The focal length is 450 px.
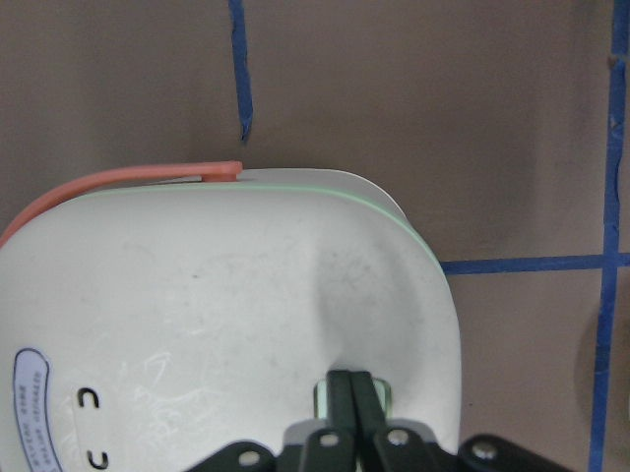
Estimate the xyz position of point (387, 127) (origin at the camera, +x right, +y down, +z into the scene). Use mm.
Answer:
(45, -72, 308)

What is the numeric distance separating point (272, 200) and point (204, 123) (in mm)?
182

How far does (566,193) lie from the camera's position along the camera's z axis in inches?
12.01

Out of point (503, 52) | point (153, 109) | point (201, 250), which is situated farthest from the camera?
point (153, 109)

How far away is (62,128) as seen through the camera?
332 mm

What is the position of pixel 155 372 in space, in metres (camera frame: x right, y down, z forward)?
(-0.060, 0.050, 0.164)

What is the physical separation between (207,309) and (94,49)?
251 mm

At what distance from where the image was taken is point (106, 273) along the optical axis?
0.162 m

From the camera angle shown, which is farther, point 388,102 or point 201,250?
point 388,102

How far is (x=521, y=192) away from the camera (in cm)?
30.8

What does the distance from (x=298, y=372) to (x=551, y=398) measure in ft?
0.869

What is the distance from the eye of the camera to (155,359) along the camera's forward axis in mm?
164

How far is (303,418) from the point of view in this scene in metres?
0.161

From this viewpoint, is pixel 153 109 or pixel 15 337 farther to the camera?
pixel 153 109

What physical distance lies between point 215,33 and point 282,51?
47mm

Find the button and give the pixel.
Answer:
(382, 395)

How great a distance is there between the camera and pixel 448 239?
1.051ft

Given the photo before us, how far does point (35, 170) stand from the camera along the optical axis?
0.342 metres
